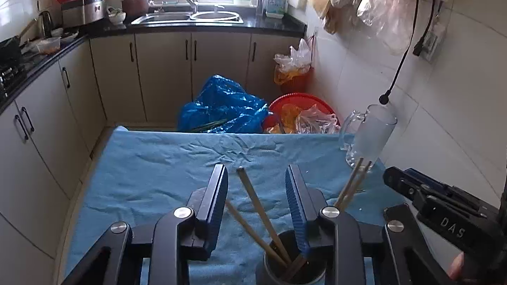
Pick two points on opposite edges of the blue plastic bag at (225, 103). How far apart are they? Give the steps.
Physical span ≈ 30.5 cm
Edge pixels: (188, 102), (268, 106)
Apparent span = √((268 − 188)² + (106 − 102)²) = 80 px
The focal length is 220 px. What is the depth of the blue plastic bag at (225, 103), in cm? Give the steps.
Distance = focal length × physical span / apparent span = 220 × 30.5 / 80 = 83.9 cm
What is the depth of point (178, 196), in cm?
37.8
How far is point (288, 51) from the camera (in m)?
1.386
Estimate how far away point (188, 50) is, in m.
1.268
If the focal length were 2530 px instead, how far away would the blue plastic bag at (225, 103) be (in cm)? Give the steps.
Distance = focal length × physical span / apparent span = 2530 × 30.5 / 80 = 964.6 cm
